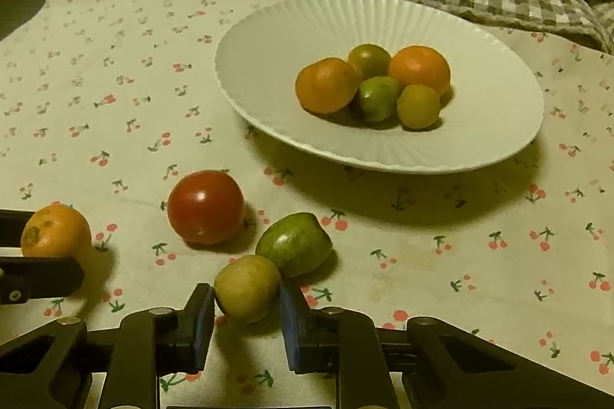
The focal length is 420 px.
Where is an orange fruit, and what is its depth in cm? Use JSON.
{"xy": [326, 84], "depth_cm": 22.9}
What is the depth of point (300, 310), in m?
0.107
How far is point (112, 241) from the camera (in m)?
0.211
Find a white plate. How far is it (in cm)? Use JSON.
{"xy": [493, 112], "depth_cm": 22.6}
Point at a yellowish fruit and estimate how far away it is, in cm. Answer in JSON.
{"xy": [420, 102], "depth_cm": 22.9}
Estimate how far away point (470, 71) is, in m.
0.262
